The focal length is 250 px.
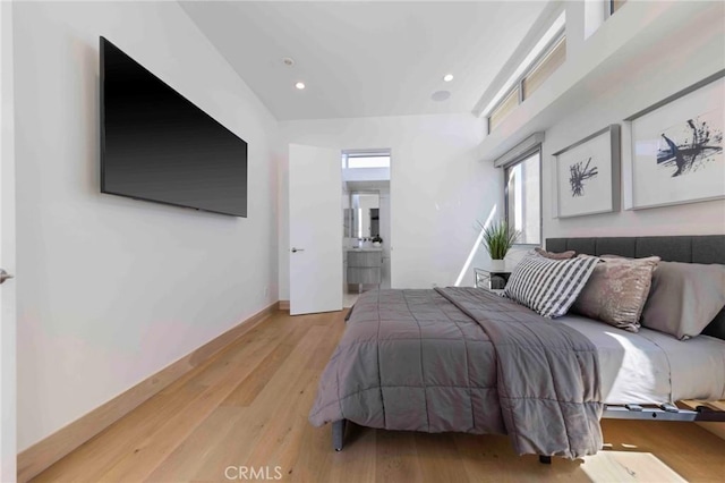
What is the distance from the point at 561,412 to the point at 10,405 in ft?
7.23

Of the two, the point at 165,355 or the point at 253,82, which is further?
the point at 253,82

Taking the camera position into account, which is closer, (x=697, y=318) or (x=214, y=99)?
(x=697, y=318)

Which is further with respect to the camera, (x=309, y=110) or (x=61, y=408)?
(x=309, y=110)

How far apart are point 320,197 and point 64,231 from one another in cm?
257

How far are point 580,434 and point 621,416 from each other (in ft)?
0.76

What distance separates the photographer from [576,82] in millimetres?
1771

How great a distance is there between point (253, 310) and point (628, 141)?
3.74 m

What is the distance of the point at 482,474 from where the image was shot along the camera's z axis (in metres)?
1.10

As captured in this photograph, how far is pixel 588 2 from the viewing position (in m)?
1.78

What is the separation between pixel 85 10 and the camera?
1.34 m

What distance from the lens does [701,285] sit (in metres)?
1.16

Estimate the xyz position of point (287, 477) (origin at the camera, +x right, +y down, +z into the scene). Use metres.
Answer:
(-0.33, 1.03, 1.09)

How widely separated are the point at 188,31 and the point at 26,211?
187 centimetres

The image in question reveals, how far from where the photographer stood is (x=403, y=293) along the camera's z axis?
7.03 feet

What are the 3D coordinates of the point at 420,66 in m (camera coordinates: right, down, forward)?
(0.61, -1.84, 2.65)

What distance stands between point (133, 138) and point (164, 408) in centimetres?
165

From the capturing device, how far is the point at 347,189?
536 cm

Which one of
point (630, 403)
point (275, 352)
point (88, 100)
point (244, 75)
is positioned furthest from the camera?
point (244, 75)

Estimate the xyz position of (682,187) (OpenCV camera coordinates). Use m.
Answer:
(1.75, -0.29, 1.37)

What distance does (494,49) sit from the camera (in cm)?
243

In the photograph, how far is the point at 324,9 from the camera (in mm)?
1983

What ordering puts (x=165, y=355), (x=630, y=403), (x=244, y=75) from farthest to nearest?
(x=244, y=75), (x=165, y=355), (x=630, y=403)
